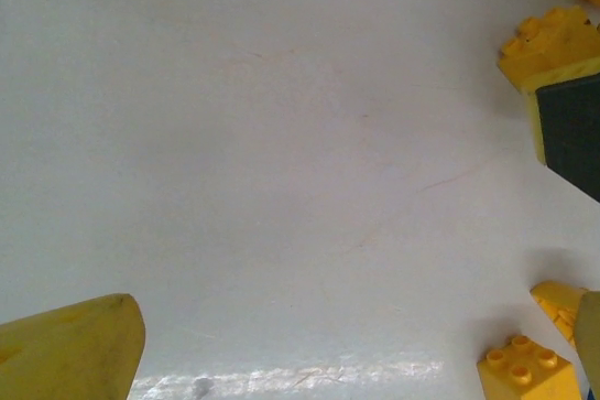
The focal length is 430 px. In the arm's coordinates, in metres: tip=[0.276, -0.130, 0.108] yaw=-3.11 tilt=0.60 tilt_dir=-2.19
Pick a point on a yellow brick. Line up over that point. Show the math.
Yellow brick: at (528, 376)
Going straight down, the gripper lands at: (272, 245)
Error right in the image ≈ 0.109 m
Error up in the image ≈ -0.064 m
Image right, in the arm's axes = (cos(yaw), sin(yaw)) = (cos(-3.11), sin(-3.11)) = (-1.000, -0.032)
Image up, in the arm's axes = (-sin(yaw), cos(yaw)) = (0.032, -1.000)
Move = error right * image right + error up * image up = 0.109 * (-1.000, -0.032) + (-0.064) * (0.032, -1.000) = (-0.111, 0.061) m
Goal = tip + move = (0.276, -0.130) + (-0.111, 0.061) = (0.165, -0.069) m
Length of the move = sqrt((-0.111)^2 + 0.061^2) = 0.127 m
Lined up to begin with (within 0.02 m)? 0.127 >= 0.02, so no
